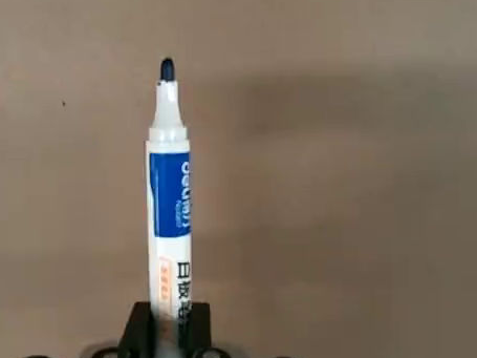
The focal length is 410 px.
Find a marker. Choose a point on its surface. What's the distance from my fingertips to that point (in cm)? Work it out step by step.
Where the fingertips would meet: pixel (173, 324), depth ≈ 15.6 cm
Marker: pixel (168, 147), depth ≈ 12.8 cm
Forward = object depth - fingertip depth = 12.8 - 15.6 = -2.8 cm
Right of the fingertips ≈ 0.0 cm
Down from the fingertips ≈ -6.5 cm
Straight-line distance = √(forward² + right² + down²) = √((-2.8)² + 0.0² + (-6.5)²) = 7.1 cm
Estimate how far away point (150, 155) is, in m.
0.130
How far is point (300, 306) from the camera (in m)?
0.243
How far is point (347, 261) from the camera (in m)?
0.236
